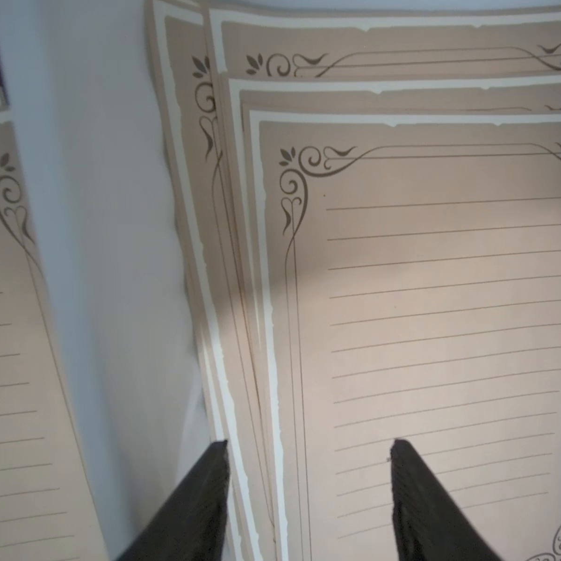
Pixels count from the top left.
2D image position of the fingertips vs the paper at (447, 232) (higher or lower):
lower
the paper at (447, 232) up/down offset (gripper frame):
up 41 millimeters
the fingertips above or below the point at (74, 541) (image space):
above
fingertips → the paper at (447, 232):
106 millimeters
